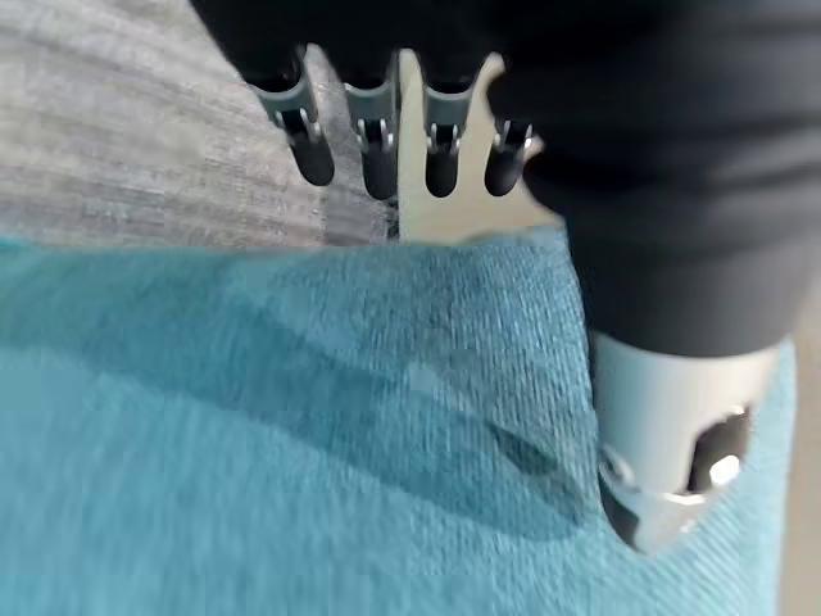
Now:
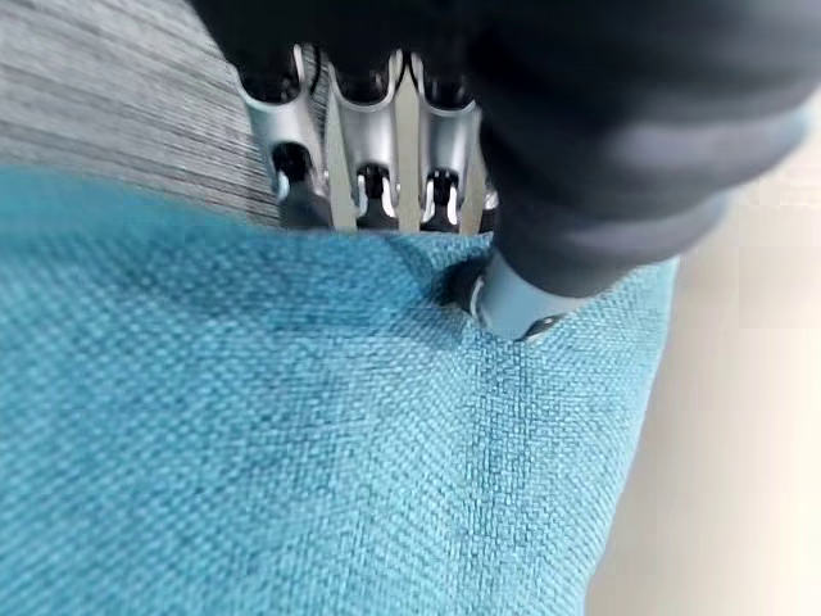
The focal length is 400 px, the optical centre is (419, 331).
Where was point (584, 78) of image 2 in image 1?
on the gripper
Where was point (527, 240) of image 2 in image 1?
on the gripper
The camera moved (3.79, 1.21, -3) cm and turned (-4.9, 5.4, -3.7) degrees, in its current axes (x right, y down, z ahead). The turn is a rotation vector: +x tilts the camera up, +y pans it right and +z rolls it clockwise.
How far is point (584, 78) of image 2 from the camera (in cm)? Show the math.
Match in image 1: it moves with the camera, so can't triangulate
Depth ≈ 4.8 cm
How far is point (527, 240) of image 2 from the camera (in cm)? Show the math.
Match in image 1: it moves with the camera, so can't triangulate
Depth ≈ 7.1 cm
